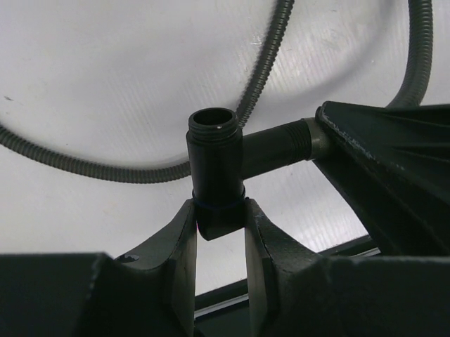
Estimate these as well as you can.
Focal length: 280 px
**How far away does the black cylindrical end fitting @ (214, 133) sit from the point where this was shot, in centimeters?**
11.2

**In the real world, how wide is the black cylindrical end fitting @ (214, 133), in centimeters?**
2.2

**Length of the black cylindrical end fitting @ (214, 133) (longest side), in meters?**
0.060

